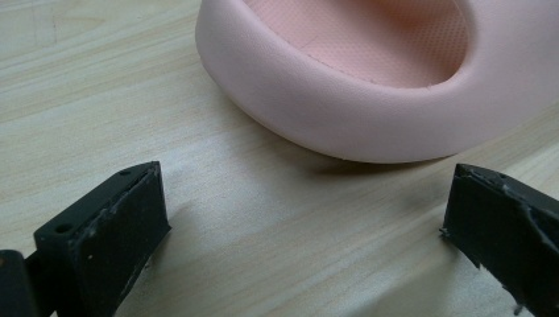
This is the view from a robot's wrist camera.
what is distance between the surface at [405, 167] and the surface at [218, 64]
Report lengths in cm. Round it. Roughly 8 centimetres in a straight line.
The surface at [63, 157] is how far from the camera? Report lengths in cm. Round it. It's 11 centimetres away.
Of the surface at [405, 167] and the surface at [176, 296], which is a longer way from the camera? The surface at [405, 167] is the more distant one.
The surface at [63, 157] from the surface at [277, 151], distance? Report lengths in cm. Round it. The distance is about 9 centimetres.
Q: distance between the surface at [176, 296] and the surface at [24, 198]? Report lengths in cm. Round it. Around 7 centimetres, point to point.
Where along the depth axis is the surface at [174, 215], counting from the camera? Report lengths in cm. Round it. The surface at [174, 215] sits about 10 centimetres away.
